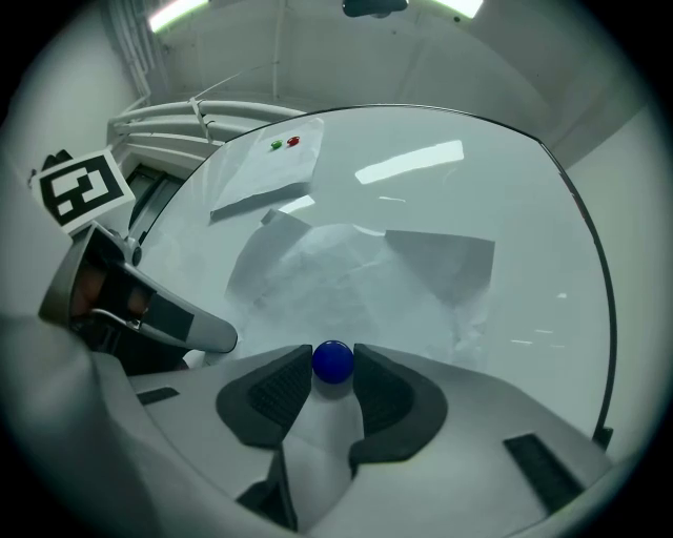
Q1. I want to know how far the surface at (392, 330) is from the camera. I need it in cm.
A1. Close to 10.1 centimeters.

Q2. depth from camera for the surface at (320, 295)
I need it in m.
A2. It's roughly 0.124 meters from the lens.

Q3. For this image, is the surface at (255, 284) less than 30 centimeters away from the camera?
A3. Yes

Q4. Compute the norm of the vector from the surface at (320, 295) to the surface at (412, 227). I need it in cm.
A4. It comes to 10.1 centimeters.

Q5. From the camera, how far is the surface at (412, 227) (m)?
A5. 0.134 meters from the camera.

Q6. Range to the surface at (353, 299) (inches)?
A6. Maybe 4.6 inches.

